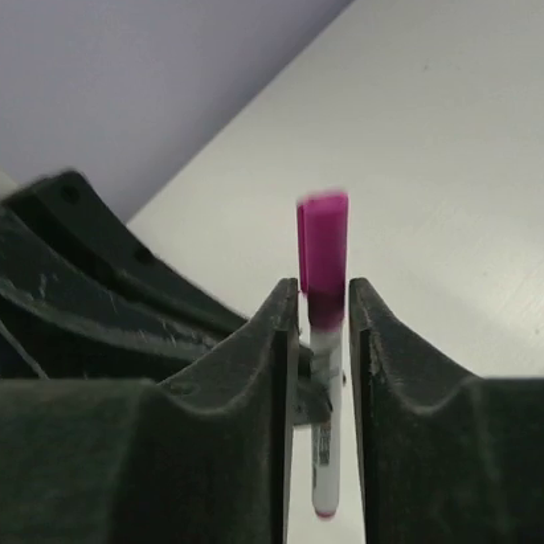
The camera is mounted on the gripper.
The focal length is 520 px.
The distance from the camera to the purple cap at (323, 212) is 13.0 cm.
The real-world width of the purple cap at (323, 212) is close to 1.2 cm.
